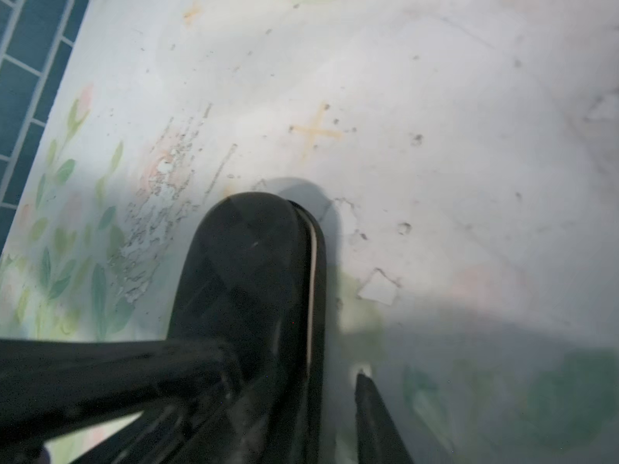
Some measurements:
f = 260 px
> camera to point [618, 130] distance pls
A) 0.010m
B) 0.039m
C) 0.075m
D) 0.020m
C
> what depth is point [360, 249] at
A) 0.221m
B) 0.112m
B
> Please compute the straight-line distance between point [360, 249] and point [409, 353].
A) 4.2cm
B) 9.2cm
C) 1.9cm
A
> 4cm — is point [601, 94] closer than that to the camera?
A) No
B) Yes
A
